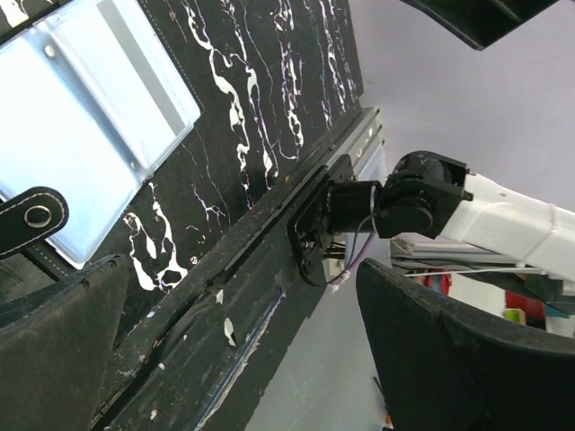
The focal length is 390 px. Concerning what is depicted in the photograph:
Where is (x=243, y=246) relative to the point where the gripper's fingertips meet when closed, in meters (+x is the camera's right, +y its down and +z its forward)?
(-0.021, 0.008, 0.191)

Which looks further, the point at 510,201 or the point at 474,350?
the point at 510,201

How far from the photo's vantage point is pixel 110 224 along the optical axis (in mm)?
203

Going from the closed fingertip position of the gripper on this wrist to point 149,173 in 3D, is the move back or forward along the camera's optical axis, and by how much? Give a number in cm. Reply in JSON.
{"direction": "forward", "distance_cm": 8.3}

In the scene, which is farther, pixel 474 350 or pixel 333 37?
pixel 333 37

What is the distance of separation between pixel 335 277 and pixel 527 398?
0.450 metres

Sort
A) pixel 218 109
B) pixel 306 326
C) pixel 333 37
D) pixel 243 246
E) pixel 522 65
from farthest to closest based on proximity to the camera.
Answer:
1. pixel 522 65
2. pixel 333 37
3. pixel 306 326
4. pixel 243 246
5. pixel 218 109

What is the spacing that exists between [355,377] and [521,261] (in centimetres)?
29.5

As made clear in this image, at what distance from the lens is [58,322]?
9.0 centimetres

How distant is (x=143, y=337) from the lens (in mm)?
236

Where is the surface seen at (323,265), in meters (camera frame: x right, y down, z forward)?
(0.042, 0.060, 0.474)

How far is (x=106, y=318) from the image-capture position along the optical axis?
0.121 m

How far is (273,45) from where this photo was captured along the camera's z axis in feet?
1.274

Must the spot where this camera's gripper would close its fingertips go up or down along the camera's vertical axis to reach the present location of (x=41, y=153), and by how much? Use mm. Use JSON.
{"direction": "up", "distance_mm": 49}

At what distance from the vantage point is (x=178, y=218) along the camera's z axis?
10.37 inches

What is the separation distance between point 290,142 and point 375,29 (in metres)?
0.324

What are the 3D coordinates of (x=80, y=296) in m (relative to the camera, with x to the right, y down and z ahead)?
(-0.058, 0.023, 0.102)

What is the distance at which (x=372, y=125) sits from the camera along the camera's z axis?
677 millimetres

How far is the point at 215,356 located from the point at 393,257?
55.7cm

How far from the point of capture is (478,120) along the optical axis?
2.119 feet

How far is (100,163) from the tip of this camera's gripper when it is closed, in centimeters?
10.7

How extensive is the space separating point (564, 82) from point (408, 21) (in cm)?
23.0

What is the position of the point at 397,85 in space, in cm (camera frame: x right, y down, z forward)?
(17.8, -21.3, 66.0)

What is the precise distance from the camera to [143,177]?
0.227 m

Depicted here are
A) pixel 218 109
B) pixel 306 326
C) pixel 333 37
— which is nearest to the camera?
pixel 218 109

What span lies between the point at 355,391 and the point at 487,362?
0.567m

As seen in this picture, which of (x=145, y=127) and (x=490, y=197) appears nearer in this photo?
(x=145, y=127)
